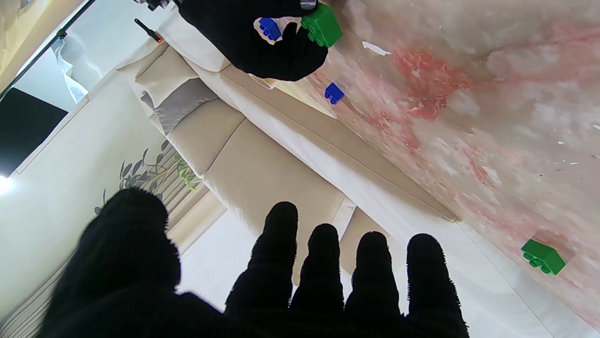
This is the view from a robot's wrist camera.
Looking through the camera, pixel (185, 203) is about 68.4 cm away.
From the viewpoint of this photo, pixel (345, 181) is 58.1 cm away.
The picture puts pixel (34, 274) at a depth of 75.7 cm.
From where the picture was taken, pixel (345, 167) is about 59.2 cm away.
